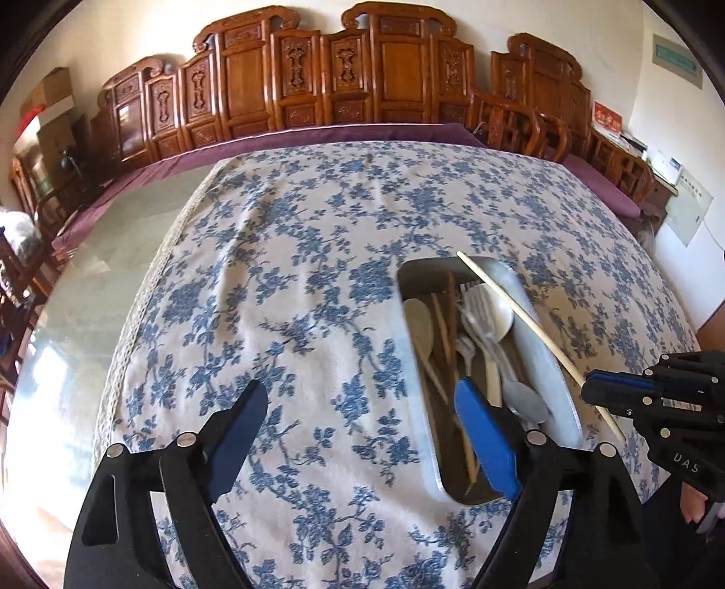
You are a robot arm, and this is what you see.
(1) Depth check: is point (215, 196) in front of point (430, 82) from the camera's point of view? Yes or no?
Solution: Yes
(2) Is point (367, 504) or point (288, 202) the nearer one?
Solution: Comparing point (367, 504) with point (288, 202), the nearer to the camera is point (367, 504).
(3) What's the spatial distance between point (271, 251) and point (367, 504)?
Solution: Point (367, 504) lies at a distance from point (271, 251) of about 30.6 centimetres.
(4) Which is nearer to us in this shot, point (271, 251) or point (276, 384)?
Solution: Of point (271, 251) and point (276, 384), the shallower in depth is point (276, 384).
